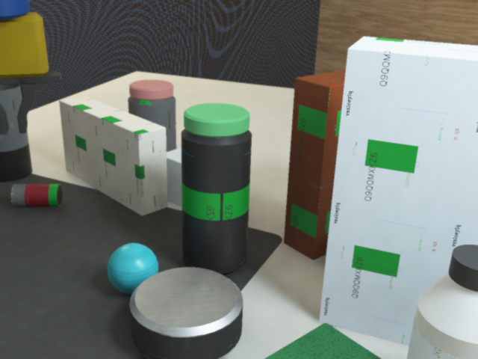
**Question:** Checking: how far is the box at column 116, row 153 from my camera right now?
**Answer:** 23.9 in

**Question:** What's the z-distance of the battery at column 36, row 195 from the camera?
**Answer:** 23.6 in

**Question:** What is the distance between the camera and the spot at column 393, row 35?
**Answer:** 155.2 in

